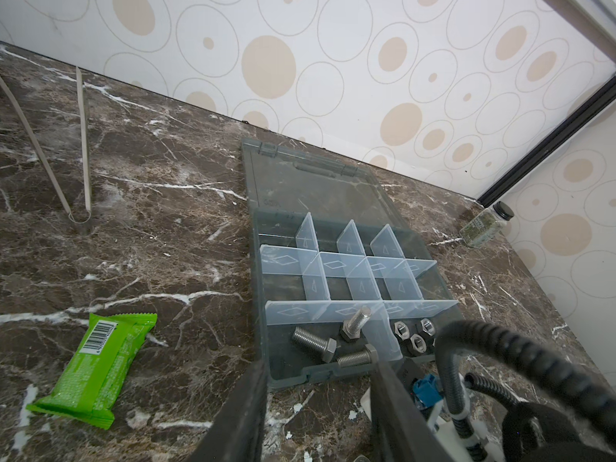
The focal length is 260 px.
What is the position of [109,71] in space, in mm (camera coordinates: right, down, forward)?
(-361, -271, 485)

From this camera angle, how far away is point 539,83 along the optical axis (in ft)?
1.933

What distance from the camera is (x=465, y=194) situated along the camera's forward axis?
2.730 ft

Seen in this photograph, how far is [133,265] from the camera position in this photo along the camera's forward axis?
0.287 m

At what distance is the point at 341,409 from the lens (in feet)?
0.916

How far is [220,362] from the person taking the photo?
10.36 inches

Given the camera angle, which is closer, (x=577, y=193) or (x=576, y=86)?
(x=576, y=86)

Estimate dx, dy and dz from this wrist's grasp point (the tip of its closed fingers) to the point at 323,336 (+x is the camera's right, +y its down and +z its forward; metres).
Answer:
(0.017, 0.072, 0.227)

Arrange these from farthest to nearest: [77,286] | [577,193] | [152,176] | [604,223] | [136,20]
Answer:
[577,193] → [604,223] → [136,20] → [152,176] → [77,286]

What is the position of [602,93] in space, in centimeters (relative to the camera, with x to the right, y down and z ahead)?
(71.8, -31.3, 60.1)

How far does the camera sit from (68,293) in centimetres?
25.0

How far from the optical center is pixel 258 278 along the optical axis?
11.08 inches

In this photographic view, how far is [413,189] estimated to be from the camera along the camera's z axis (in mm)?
665

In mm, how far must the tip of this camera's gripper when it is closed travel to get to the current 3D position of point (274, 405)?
201

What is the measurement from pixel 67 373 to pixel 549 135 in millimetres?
1039

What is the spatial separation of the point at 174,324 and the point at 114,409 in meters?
0.074

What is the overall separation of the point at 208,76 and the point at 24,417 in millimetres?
514

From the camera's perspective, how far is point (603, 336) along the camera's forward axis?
562 mm

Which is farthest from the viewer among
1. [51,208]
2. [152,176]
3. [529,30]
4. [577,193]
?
[577,193]

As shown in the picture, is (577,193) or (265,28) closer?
(265,28)

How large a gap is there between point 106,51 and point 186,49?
13.4cm

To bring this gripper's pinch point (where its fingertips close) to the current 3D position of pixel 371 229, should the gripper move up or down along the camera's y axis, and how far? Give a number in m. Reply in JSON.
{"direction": "up", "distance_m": 0.053}

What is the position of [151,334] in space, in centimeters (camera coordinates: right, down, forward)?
(-15.0, 9.3, 25.5)

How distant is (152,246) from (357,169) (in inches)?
16.83

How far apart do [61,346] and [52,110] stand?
0.319 meters

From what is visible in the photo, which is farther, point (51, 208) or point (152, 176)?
point (152, 176)

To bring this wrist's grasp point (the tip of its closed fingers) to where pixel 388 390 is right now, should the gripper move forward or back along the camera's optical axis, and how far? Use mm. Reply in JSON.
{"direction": "back", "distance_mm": 18}
